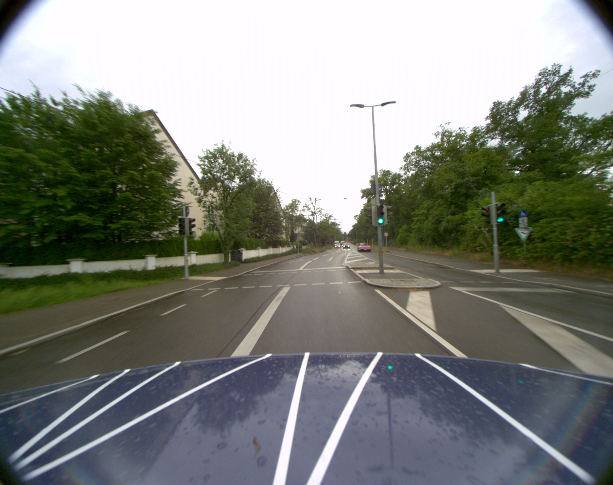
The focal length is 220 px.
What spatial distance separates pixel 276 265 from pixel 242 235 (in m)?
3.80

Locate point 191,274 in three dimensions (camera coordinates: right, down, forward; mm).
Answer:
(-7012, 1789, 12990)

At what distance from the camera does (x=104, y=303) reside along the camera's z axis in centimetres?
711

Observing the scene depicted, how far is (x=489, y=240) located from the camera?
1515cm

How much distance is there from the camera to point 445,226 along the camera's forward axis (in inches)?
875

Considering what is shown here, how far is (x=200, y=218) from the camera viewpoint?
24108 mm

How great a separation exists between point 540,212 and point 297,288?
11878mm

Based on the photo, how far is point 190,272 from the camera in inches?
516

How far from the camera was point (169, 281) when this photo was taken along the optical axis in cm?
1104

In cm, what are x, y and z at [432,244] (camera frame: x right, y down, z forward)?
(1641, 1, 2820)

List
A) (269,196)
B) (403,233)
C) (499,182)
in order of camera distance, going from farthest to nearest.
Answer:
1. (403,233)
2. (269,196)
3. (499,182)

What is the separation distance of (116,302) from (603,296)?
576 inches

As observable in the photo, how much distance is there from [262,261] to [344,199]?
40.9 feet

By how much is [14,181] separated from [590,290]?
2209cm

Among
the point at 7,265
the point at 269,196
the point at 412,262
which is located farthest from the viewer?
the point at 269,196

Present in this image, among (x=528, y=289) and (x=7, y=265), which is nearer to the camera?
(x=528, y=289)

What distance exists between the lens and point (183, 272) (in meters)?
12.9

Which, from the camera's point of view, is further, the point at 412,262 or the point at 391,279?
the point at 412,262

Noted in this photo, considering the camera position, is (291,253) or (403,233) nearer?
(291,253)

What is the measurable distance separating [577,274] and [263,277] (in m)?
14.2

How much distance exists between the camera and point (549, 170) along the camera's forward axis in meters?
26.9

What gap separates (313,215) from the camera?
46.7m

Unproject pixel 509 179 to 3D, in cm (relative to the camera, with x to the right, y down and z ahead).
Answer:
(2044, -656, 2181)
